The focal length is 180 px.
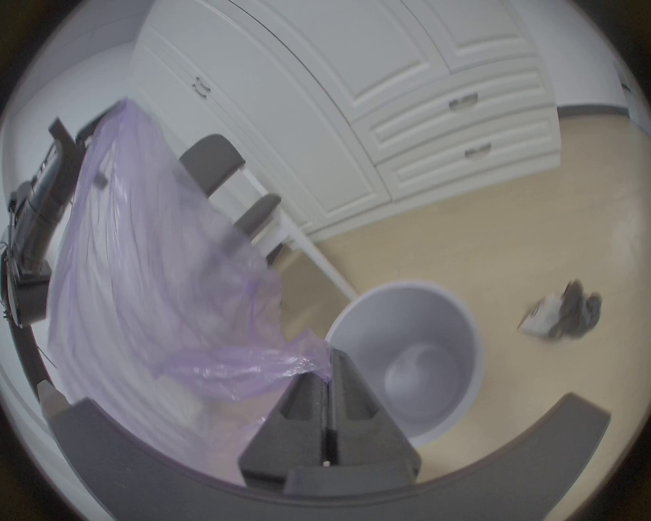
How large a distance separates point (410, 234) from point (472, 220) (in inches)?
9.49

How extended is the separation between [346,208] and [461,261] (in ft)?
1.870

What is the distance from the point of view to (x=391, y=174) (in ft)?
2.121

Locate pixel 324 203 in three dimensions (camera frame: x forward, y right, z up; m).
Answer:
(0.864, -0.006, 0.293)

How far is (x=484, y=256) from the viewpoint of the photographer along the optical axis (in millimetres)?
398

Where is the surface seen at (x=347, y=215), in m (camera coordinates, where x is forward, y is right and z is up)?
(0.880, 0.114, 0.234)

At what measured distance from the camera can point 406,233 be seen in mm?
671

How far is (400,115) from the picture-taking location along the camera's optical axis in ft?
1.513

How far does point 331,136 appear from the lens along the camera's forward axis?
1.963 ft

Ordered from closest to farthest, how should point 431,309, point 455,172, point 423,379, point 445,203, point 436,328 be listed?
point 431,309 → point 436,328 → point 423,379 → point 455,172 → point 445,203

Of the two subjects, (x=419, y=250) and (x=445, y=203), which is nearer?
(x=419, y=250)

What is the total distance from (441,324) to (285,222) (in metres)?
0.374

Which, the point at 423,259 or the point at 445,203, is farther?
the point at 445,203

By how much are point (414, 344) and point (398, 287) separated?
204mm

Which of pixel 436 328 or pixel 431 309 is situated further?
pixel 436 328

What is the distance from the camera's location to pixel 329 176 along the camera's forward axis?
74.3 centimetres

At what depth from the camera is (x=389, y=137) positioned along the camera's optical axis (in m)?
0.537

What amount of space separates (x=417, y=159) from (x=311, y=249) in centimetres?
53.5

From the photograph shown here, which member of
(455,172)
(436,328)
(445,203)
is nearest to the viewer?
(436,328)

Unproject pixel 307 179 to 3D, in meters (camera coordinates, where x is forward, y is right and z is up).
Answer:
(0.782, -0.085, 0.383)

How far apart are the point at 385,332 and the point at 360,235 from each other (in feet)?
2.004

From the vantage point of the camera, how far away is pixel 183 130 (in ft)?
2.232

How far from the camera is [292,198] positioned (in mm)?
898
